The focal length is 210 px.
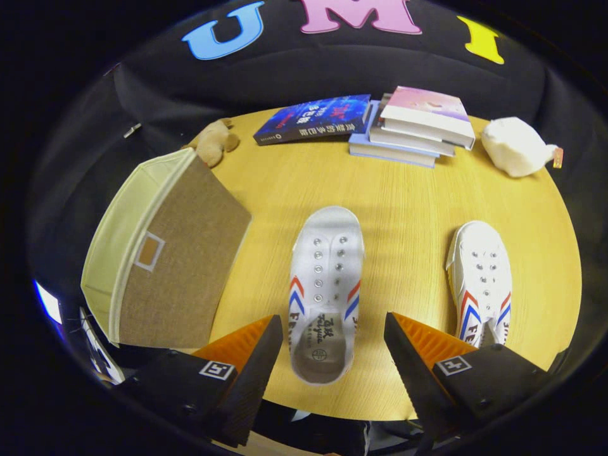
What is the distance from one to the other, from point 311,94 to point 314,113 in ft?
0.990

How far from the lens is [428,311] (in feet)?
0.636

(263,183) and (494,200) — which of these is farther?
(263,183)

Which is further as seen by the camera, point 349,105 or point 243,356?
point 349,105

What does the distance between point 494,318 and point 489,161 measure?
1.193 feet

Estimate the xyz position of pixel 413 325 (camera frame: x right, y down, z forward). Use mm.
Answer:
(68, 73, 106)

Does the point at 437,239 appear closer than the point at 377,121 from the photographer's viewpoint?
Yes

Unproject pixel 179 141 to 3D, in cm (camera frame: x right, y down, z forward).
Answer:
(-68.8, -52.8, 87.8)

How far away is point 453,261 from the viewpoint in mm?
200

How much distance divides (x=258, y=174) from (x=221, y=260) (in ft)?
0.732

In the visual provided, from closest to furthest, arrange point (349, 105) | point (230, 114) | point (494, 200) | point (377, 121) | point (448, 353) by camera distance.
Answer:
point (448, 353) < point (494, 200) < point (377, 121) < point (349, 105) < point (230, 114)

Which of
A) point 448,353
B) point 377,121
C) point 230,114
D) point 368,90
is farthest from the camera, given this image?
point 230,114

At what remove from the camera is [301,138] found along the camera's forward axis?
1.370 ft

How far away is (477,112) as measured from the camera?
0.419 metres

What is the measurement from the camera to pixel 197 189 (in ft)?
0.761

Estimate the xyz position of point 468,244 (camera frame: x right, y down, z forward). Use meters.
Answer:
(0.196, 0.021, 0.193)

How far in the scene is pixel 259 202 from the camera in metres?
0.371

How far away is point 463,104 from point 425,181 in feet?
1.733

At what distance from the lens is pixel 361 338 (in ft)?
0.666

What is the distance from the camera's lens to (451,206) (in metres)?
0.260

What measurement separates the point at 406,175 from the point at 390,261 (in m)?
0.186

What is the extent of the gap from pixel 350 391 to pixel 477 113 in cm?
92.4

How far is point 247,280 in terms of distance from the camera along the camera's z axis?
292mm
